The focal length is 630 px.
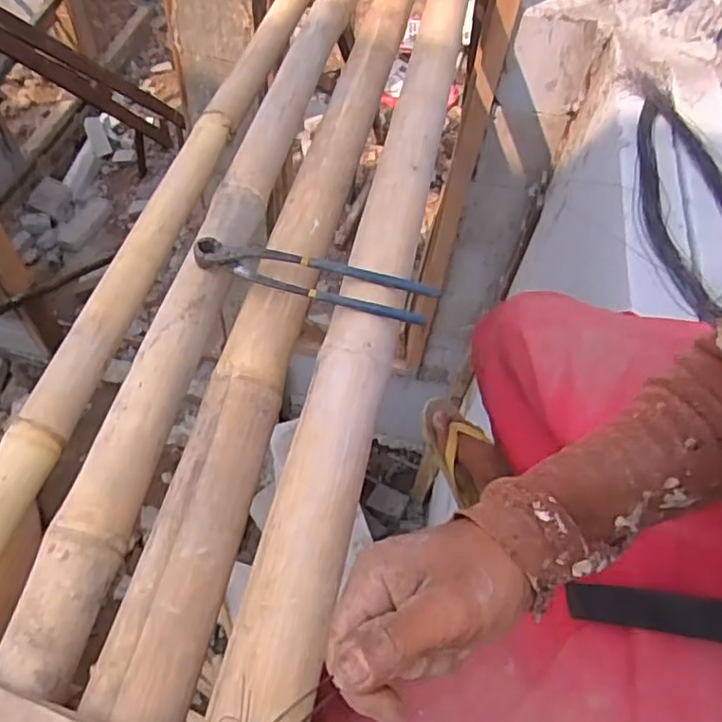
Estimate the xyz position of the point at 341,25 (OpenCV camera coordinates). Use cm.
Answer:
(-2.7, -46.2, 81.3)

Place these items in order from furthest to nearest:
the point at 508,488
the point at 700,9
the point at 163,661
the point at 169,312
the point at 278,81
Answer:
the point at 700,9
the point at 278,81
the point at 169,312
the point at 163,661
the point at 508,488

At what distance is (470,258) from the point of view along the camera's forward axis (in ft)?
5.246

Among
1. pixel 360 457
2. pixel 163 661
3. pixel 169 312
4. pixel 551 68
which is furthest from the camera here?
pixel 551 68

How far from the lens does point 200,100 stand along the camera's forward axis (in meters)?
1.289

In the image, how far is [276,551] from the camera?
445 millimetres

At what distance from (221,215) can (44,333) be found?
7.570ft

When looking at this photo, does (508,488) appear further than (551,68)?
No

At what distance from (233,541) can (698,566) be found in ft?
1.064

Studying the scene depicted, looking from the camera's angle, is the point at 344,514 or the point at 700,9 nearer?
the point at 344,514

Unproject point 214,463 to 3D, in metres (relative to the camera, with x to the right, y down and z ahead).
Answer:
(-0.111, 0.075, 0.479)

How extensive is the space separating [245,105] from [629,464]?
65.4 centimetres

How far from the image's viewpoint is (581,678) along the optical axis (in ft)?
1.512

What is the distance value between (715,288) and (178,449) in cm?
225.1

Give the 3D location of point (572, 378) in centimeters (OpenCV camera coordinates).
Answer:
(19.0, 1.2, 59.1)

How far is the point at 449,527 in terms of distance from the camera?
334 mm

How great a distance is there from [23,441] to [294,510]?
8.99 inches

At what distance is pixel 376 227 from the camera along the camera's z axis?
605 mm

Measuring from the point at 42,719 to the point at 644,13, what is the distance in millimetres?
1236

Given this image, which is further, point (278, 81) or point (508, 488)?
point (278, 81)

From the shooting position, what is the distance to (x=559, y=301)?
2.204 feet

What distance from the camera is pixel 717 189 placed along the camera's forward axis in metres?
0.809

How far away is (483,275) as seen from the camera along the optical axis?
164.7 centimetres
